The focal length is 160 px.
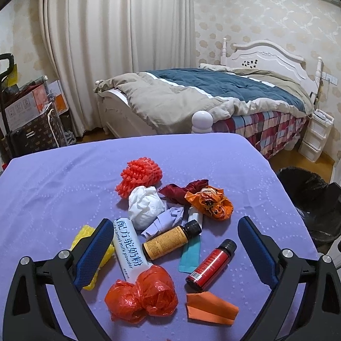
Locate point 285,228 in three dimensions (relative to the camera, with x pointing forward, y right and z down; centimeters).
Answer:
(18.7, 17.4, 8.6)

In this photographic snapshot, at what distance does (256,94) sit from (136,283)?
89.8 cm

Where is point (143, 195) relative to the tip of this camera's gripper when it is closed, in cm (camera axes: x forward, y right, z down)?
(7.4, -3.9, -0.7)

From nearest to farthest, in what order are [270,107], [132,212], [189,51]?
[132,212] < [270,107] < [189,51]

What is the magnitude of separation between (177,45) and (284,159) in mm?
2069

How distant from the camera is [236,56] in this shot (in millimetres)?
1890

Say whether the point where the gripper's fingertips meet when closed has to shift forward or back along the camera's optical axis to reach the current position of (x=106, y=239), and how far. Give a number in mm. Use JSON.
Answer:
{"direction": "back", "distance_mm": 30}

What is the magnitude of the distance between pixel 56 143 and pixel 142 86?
73.6 centimetres

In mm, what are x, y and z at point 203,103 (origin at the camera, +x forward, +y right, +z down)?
(489, 108, -221)

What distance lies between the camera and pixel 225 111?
1.620 ft

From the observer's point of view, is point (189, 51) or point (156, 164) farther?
point (189, 51)

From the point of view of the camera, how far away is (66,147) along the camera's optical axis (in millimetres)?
402

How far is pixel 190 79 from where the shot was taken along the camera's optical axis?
0.951 m

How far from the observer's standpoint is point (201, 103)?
19.40 inches

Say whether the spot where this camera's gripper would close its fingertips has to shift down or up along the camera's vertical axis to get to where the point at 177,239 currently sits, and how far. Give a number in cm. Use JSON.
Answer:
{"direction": "down", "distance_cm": 3.9}

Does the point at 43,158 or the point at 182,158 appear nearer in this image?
the point at 182,158

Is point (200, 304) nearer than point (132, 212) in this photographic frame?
Yes

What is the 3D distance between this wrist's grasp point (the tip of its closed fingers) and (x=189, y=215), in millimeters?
94

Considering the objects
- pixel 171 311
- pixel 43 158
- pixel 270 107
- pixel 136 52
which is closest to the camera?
pixel 171 311

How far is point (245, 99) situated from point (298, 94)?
1194 millimetres

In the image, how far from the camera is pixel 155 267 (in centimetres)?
14.1

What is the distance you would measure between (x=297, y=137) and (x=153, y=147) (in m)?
1.786

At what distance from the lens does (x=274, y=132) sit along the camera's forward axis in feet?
2.784

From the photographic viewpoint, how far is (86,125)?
1.782m

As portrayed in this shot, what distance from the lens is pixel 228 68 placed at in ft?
5.568

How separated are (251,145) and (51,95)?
66.97 inches

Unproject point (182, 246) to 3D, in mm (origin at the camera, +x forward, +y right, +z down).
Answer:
(188, 14, 96)
